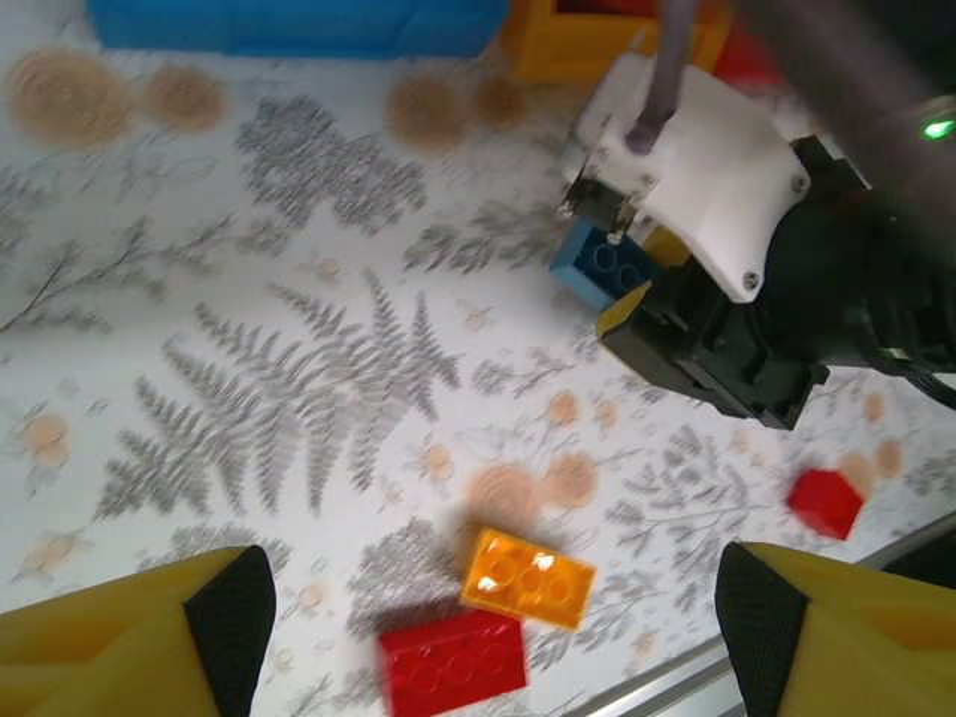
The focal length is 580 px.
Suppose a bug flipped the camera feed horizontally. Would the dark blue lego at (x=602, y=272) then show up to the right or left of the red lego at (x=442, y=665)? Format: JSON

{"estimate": "left"}

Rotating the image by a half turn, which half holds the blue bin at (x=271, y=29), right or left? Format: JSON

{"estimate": "right"}

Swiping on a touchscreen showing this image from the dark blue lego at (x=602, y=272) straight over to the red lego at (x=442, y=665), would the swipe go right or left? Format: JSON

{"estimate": "left"}

